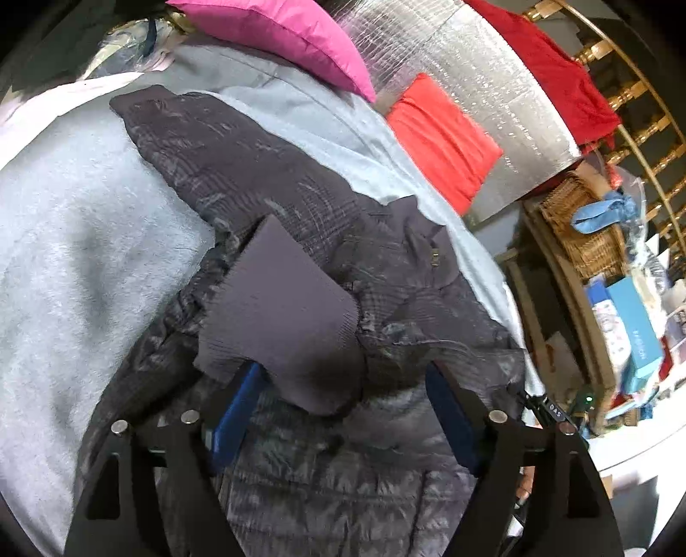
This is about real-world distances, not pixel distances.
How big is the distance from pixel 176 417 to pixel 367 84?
20.60 inches

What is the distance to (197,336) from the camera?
130 millimetres

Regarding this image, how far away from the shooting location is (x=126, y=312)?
0.123 meters

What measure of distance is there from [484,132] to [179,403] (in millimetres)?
1045

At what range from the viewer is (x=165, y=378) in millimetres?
108

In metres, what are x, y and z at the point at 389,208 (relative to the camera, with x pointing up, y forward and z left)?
(0.122, 0.355, -0.068)

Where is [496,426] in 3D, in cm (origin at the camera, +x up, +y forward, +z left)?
(-4.1, 6.5, -4.8)

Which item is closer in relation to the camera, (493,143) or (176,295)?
(176,295)

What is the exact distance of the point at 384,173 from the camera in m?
0.444

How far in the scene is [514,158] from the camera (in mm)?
738

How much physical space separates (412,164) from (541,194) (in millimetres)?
685

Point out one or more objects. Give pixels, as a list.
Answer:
- ribbed cuff (282, 308)
- grey blanket (86, 223)
- dark quilted jacket (300, 239)
- pink cushion (291, 38)

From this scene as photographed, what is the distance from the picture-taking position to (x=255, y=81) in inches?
12.61

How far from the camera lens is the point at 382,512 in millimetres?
146

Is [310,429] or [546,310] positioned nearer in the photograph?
[310,429]

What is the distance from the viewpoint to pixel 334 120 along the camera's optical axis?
0.396 metres

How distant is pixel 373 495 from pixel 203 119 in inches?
13.37

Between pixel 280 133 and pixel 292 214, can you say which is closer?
pixel 292 214
